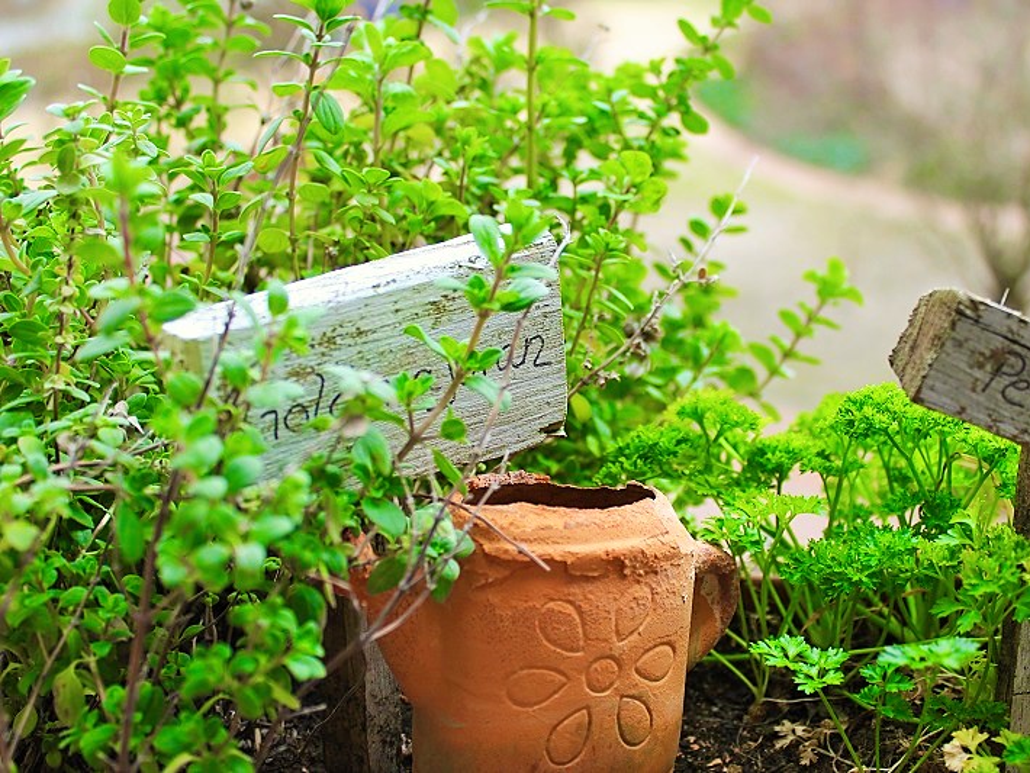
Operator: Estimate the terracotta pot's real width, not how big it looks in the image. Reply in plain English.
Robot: Looks like 13.0 centimetres.
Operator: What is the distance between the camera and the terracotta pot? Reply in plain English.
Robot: Around 74.1 centimetres.
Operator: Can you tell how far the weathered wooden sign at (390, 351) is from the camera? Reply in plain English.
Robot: 72.9 centimetres or so.
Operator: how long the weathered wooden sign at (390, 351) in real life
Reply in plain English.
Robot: close to 14.6 centimetres
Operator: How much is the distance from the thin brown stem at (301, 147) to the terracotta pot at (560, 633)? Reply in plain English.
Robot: approx 20.9 centimetres
